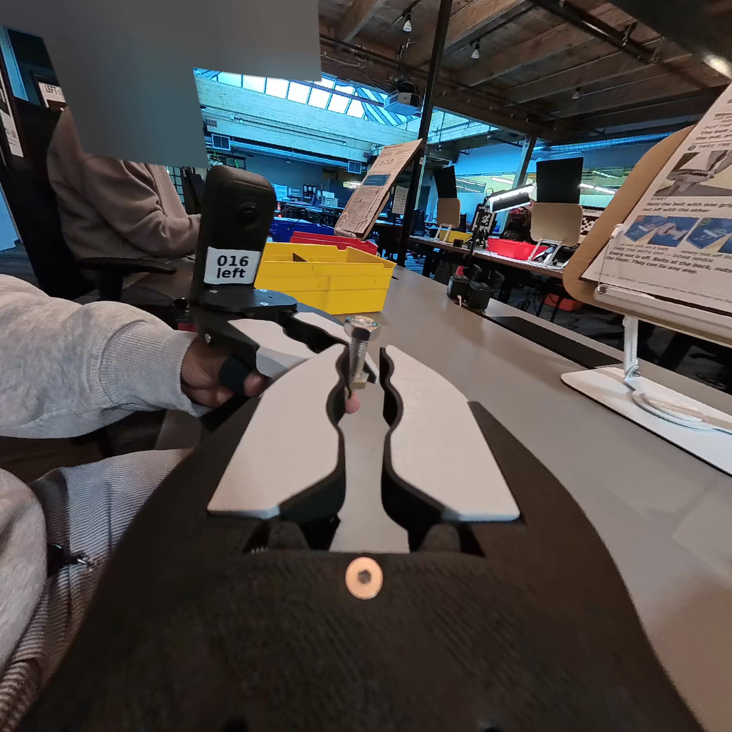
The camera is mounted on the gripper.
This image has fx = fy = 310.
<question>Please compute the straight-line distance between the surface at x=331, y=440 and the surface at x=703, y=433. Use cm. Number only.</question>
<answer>51.1</answer>
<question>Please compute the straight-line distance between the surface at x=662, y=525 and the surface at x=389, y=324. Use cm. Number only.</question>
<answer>45.3</answer>
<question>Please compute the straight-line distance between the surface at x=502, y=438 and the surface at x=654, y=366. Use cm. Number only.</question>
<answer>69.5</answer>
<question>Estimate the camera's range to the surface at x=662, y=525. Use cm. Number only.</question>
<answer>24.6</answer>
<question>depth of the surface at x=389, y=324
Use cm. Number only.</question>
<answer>59.9</answer>
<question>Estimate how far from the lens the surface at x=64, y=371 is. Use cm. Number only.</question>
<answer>24.7</answer>
